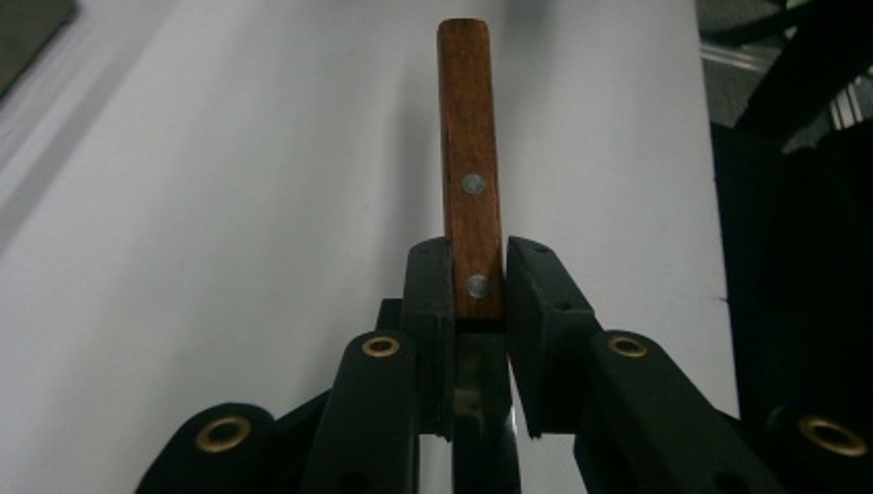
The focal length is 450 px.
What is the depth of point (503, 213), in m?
0.160
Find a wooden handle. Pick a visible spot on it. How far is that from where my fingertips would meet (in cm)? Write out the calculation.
Where the fingertips would meet: at (474, 276), depth ≈ 11.4 cm
Wooden handle: at (470, 198), depth ≈ 9.8 cm
Forward = object depth − fingertip depth = 9.8 − 11.4 = -1.6 cm
Right of the fingertips ≈ -0.2 cm
Down from the fingertips ≈ -1.8 cm
Total distance = √(forward² + right² + down²) = √((-1.6)² + (-0.2)² + (-1.8)²) = 2.4 cm
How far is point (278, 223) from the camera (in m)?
0.151
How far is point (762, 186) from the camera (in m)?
0.281
